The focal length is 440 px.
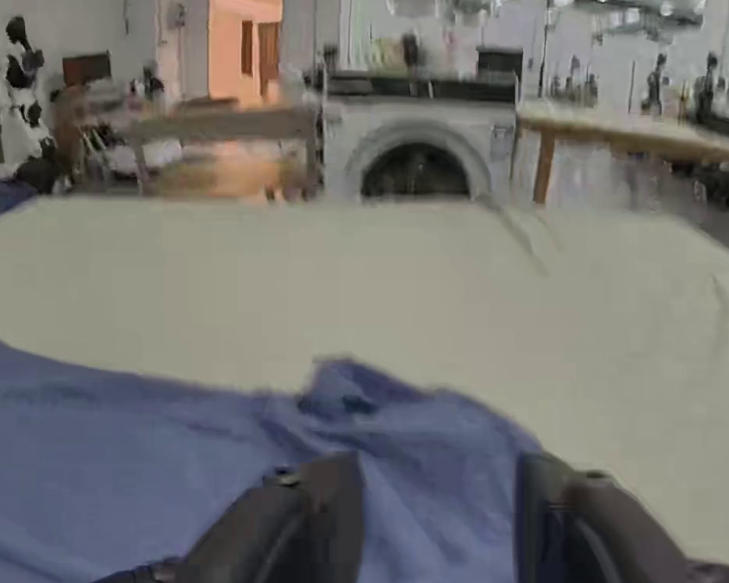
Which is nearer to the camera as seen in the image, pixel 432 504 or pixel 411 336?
pixel 432 504

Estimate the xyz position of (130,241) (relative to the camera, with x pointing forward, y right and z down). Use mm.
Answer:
(748, -431, -84)

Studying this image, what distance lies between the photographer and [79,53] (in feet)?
14.526

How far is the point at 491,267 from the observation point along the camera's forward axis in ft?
2.057

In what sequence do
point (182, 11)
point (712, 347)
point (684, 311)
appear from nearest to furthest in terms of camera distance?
point (712, 347) < point (684, 311) < point (182, 11)

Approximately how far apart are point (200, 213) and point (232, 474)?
697mm

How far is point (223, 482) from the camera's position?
30.1 centimetres

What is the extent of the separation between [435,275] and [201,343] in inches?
12.61

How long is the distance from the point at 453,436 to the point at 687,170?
535.2 centimetres

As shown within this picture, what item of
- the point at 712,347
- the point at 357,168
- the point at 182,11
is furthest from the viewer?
the point at 182,11

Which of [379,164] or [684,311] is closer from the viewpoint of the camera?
[684,311]

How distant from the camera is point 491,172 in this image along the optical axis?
131.2cm

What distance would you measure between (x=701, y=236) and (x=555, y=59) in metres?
7.594

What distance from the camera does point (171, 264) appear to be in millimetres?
656

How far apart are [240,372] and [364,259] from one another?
29.5cm

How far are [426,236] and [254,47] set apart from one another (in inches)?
252.60

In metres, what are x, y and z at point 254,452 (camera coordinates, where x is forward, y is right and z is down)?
(0.325, -0.087, 0.123)

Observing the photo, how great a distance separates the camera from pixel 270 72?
19.728 feet

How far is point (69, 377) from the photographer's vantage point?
380 millimetres

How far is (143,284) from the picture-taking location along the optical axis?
1.939 ft

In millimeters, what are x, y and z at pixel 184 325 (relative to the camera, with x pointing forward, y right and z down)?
(497, -211, 41)

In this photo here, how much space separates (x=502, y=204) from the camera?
2.942ft

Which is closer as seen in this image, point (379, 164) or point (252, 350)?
point (252, 350)
